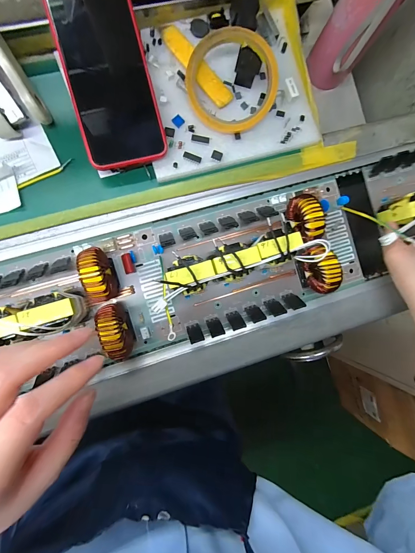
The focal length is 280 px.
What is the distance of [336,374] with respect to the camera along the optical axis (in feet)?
3.574

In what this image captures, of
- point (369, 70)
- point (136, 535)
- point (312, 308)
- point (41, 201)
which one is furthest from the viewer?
point (369, 70)

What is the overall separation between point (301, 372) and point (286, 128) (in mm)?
1216

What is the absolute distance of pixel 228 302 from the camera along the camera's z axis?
12.49 inches

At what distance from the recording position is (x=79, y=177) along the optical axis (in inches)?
11.35

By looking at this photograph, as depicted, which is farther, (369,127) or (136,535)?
(369,127)

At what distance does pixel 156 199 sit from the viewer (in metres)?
0.297

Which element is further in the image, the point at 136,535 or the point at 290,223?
the point at 290,223

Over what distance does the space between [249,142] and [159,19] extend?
0.511 feet

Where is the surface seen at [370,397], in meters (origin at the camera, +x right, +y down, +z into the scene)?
(0.516, 0.383, 0.877)

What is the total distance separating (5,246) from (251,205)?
262mm

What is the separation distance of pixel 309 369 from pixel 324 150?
1.163 m

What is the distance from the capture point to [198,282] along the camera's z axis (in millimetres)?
264

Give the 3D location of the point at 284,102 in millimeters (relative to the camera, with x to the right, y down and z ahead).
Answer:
(84, -191, 305)

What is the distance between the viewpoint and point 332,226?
1.090 ft

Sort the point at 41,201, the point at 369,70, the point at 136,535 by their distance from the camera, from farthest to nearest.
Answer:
1. the point at 369,70
2. the point at 41,201
3. the point at 136,535

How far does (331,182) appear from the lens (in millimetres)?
333

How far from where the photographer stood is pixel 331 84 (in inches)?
16.60

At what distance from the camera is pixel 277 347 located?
1.004 feet

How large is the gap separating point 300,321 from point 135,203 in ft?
0.727

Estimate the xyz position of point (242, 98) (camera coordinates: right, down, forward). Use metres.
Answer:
(0.038, -0.193, 0.301)

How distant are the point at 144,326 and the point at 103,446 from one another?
15.6 centimetres

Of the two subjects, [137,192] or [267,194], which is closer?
[137,192]
